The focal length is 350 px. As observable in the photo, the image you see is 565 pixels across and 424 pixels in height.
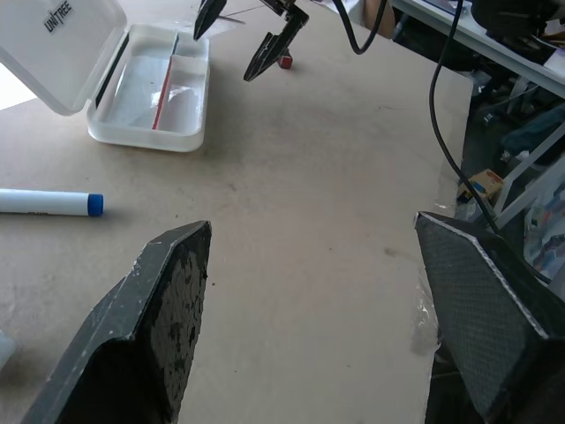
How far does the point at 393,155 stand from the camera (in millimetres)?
367

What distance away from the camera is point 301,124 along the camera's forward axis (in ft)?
1.164

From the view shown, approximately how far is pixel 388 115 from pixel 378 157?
0.104 metres

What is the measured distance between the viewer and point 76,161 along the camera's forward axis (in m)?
0.237

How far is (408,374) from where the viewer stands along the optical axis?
19.9 cm

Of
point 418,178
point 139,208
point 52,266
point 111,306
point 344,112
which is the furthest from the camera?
point 344,112

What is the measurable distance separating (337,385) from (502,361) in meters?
0.135

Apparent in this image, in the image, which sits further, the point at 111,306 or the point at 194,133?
the point at 194,133

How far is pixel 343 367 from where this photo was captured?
190 mm

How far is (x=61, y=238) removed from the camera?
0.645 ft

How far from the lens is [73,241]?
198 mm

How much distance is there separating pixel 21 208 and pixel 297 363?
0.590 ft

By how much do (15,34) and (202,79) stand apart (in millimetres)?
164

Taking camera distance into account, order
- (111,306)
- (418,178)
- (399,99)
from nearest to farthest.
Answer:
(111,306) < (418,178) < (399,99)

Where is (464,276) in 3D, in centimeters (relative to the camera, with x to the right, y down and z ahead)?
(4.0, 1.4, 7.6)

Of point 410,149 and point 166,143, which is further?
point 410,149

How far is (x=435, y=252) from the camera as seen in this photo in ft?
0.302

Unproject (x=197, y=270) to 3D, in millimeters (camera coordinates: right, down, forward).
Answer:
(-22, 15, 90)

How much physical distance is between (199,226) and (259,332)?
114mm

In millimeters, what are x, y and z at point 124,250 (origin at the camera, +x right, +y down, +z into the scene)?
(-92, 22, 201)

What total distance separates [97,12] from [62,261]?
19.5 centimetres

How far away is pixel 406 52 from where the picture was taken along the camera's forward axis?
633 millimetres
